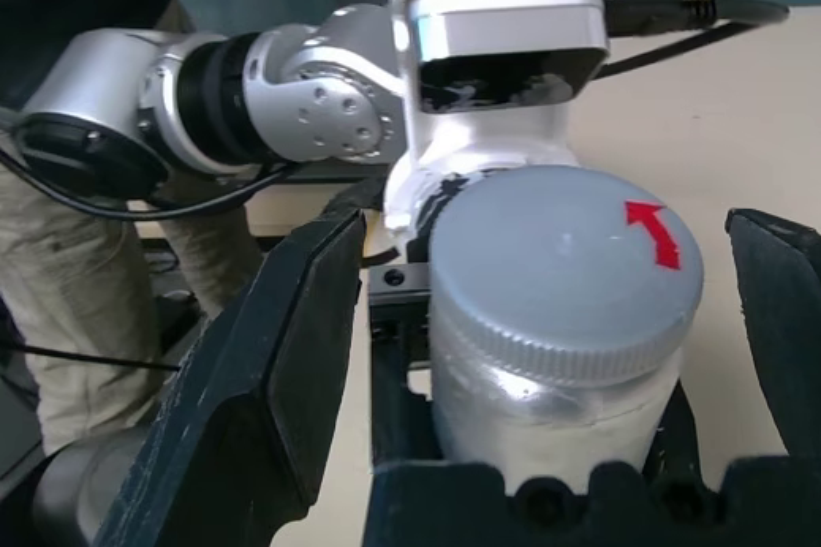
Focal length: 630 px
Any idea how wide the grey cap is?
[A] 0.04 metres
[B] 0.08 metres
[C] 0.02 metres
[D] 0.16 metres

A

